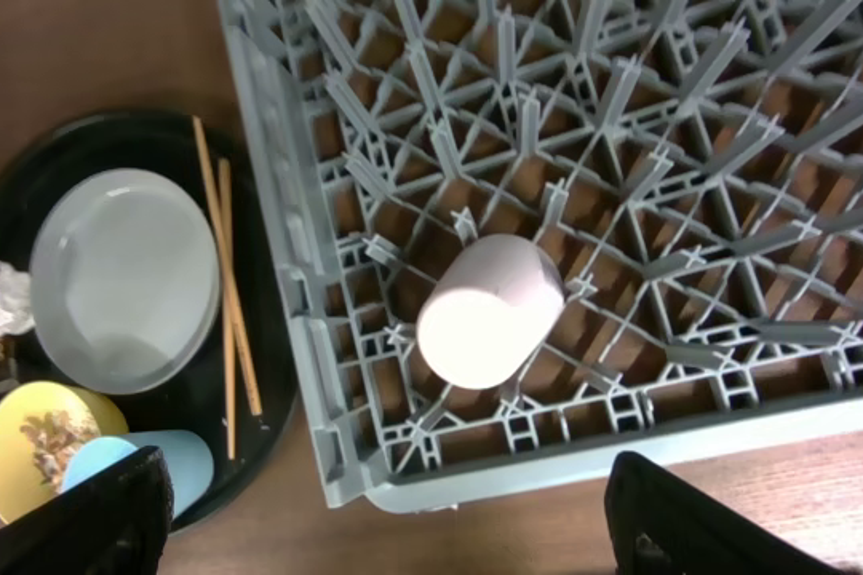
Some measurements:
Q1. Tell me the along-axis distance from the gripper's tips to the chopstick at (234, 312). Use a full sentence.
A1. Projected onto the approach axis, the distance from the fingertips to the chopstick at (234, 312) comes to 28.9 cm.

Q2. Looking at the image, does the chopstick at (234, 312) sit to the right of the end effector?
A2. no

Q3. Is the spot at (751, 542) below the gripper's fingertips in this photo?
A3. Yes.

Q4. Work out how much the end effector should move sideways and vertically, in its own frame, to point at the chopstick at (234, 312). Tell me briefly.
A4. Move 11.7 cm to the left and 11.7 cm down.

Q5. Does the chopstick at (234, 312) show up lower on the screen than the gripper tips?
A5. No.

